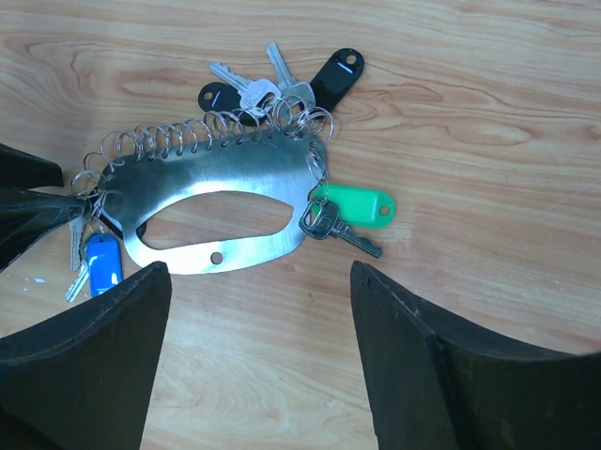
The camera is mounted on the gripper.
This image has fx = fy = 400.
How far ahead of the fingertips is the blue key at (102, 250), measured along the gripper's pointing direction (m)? 0.075
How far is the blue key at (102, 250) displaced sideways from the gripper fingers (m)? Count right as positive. -0.099
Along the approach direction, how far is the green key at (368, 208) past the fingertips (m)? 0.075
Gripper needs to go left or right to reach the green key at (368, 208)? right
